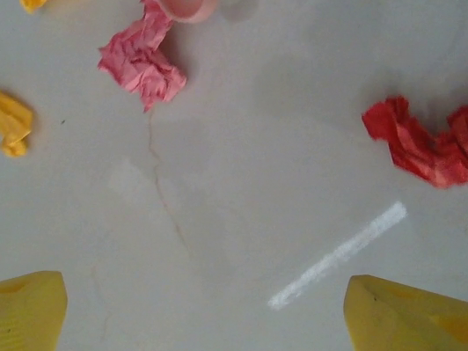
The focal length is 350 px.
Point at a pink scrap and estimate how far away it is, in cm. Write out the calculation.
Location: (133, 59)
Edge pixels: (125, 29), (184, 84)
Apparent span = sqrt((184 - 125)^2 + (84 - 29)^2) = 81 px
Real span: about 4.3 cm
Distance = focal length * real span / apparent span = 350 * 4.3 / 81 = 18.6 cm
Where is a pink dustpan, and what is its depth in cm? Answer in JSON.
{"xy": [193, 10], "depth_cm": 14.4}
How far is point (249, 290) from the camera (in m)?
0.245
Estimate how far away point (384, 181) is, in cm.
18.5
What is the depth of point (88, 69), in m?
0.224
